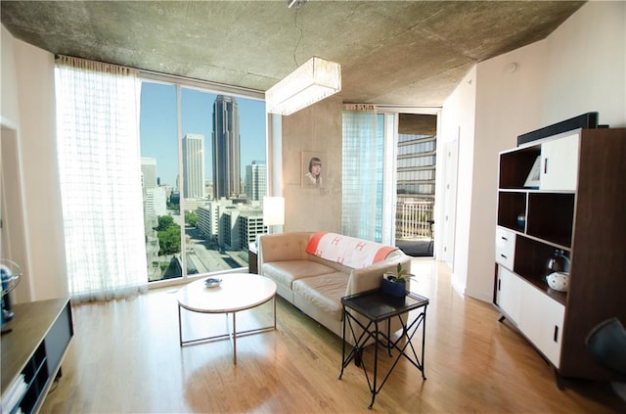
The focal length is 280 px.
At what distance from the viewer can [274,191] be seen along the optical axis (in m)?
4.63

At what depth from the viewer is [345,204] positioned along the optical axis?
4.94 m

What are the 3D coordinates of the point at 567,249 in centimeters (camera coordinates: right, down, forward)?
(172, 28, 187)

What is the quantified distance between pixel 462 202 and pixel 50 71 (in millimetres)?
5135

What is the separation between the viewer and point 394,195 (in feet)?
17.3

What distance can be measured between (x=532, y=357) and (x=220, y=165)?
13.7 feet

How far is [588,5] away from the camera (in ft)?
7.45

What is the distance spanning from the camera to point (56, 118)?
3029 mm

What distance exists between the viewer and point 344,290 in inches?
100

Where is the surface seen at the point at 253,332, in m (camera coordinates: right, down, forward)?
(-0.56, 1.19, 2.64)

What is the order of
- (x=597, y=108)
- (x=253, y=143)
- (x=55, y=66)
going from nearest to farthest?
(x=597, y=108) → (x=55, y=66) → (x=253, y=143)

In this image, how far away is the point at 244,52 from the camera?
307 cm

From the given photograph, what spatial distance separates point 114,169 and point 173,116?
1039 millimetres

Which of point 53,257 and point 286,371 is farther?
point 53,257

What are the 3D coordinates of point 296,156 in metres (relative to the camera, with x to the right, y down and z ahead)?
(-0.26, -0.82, 4.48)

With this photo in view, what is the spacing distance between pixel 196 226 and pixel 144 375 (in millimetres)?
2318

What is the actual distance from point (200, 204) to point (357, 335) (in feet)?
9.71

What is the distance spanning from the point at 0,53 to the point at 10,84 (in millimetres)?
322

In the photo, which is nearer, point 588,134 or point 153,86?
point 588,134

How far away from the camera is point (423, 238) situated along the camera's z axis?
6.73 m

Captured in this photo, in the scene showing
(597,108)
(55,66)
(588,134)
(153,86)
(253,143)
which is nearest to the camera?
(588,134)

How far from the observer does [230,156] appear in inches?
168

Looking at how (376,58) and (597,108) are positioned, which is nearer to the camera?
(597,108)
